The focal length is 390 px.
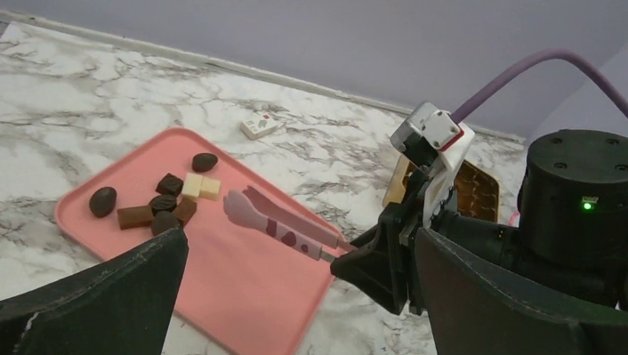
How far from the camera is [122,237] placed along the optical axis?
0.431m

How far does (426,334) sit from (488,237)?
11.56 inches

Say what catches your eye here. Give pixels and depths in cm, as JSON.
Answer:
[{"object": "pink tray", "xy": [231, 299], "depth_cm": 43.2}]

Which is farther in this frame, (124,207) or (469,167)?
(469,167)

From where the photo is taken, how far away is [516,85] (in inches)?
35.06

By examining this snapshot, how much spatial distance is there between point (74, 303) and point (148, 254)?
0.035 m

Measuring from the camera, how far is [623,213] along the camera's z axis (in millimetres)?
194

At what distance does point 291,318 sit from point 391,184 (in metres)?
0.294

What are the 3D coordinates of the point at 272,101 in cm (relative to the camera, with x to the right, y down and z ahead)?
(-7.4, -13.6, 70.0)

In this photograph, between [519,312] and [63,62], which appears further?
[63,62]

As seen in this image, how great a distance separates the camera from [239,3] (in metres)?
0.656

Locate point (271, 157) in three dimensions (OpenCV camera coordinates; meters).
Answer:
(-0.066, -0.032, 0.609)

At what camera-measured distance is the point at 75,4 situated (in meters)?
0.620

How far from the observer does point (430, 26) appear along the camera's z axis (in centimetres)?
73.8

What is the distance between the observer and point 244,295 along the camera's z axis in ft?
1.445

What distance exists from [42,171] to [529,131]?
1.070m

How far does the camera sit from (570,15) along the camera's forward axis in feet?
2.511

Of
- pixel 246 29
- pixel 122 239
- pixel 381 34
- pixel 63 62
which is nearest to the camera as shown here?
pixel 122 239
